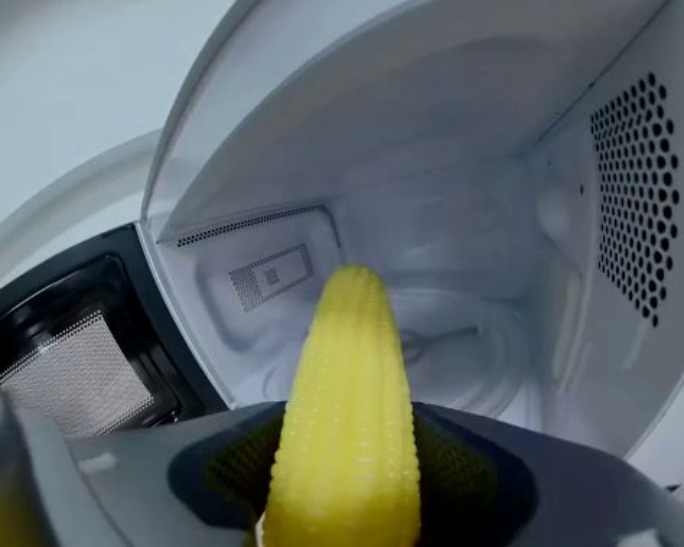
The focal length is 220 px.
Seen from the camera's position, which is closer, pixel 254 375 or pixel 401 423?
pixel 401 423

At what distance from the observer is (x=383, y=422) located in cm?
6.4

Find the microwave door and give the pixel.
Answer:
(65,349)

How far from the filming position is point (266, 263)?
296mm

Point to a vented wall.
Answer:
(632,184)

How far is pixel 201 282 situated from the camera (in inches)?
8.09

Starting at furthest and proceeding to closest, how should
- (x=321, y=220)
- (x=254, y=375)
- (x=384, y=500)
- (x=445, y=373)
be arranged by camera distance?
1. (x=321, y=220)
2. (x=254, y=375)
3. (x=445, y=373)
4. (x=384, y=500)

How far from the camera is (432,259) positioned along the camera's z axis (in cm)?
31.1

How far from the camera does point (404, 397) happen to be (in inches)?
2.96

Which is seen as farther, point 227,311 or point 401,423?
point 227,311

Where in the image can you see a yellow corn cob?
[341, 456]

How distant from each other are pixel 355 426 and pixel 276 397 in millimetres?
161

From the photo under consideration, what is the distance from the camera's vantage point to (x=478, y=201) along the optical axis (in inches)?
9.54

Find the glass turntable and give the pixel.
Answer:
(495, 358)

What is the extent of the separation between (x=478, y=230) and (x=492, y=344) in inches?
6.02

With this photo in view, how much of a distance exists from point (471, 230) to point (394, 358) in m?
0.247

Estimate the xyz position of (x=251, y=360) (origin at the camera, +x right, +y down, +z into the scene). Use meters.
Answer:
(-0.109, 0.101, 0.238)

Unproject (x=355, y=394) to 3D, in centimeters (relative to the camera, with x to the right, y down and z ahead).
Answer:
(0.5, 4.4, 7.1)

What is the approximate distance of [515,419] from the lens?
0.321 ft

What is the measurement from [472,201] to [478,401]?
0.763ft

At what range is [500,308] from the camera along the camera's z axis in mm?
218
